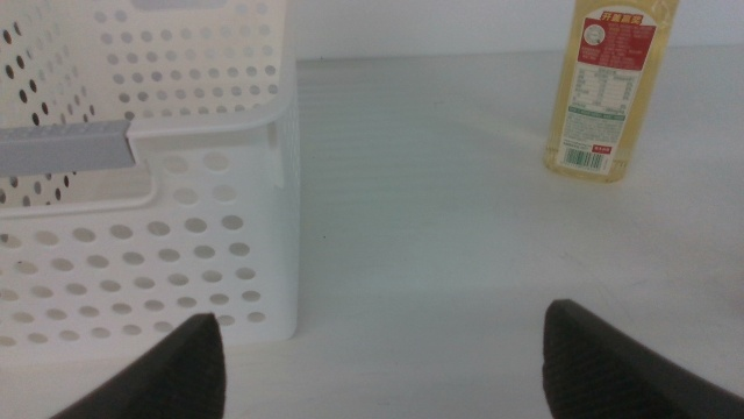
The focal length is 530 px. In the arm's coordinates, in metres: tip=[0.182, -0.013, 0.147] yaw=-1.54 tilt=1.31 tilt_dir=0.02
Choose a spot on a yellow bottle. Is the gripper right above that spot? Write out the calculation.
Yellow bottle: pixel (605, 93)
Spot straight below the gripper: below the picture
Error right in the picture ≈ 0.154 m
Error up in the picture ≈ 0.251 m
Picture right, in the arm's axes = (cos(yaw), sin(yaw)) = (cos(-1.54), sin(-1.54)) = (0.031, -1.000)
Picture up, in the arm's axes = (-sin(yaw), cos(yaw)) = (1.000, 0.031)
Move = error right × picture right + error up × picture up = 0.154 × (0.031, -1.000) + 0.251 × (1.000, 0.031) = (0.256, -0.146) m
New position = tip + move = (0.182, -0.013) + (0.256, -0.146) = (0.438, -0.159) m
Distance to move = √(0.256² + (-0.146)²) = 0.295 m
Lined up (within 0.02 m)? 0.295 ≥ 0.02, so no
